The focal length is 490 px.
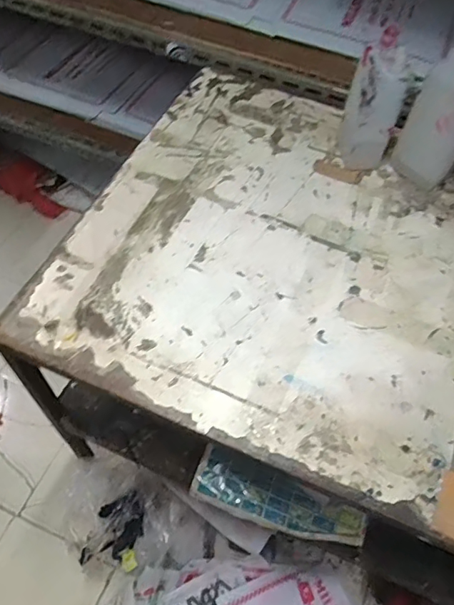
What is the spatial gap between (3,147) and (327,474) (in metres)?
1.64

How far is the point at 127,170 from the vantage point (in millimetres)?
855

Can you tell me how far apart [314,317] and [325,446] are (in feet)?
0.62

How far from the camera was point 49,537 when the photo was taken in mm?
1233

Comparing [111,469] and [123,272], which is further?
[111,469]

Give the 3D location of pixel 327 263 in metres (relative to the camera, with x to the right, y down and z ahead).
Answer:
(0.160, -0.062, 0.771)

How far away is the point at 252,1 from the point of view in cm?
103.1

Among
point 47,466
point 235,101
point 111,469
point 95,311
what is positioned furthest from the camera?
point 47,466

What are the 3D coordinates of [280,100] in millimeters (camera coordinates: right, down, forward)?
(106, -396, 953)

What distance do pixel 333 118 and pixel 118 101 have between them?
28.04 inches

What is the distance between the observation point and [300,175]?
864mm

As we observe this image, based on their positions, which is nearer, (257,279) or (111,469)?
(257,279)

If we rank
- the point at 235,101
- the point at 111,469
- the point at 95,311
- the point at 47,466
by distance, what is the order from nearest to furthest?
1. the point at 95,311
2. the point at 235,101
3. the point at 111,469
4. the point at 47,466

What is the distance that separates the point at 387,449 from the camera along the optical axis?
0.62 m

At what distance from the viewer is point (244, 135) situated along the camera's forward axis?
35.45 inches

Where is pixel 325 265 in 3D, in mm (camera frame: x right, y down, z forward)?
(156, -58, 769)

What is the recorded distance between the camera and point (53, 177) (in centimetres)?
170.0

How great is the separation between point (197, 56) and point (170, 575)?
116.8 centimetres

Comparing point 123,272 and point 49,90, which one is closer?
point 123,272

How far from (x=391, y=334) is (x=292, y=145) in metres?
0.41

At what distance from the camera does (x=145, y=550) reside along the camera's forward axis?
1.11 m

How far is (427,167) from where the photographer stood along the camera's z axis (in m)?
0.83

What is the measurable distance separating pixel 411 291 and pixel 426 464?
26.1 cm
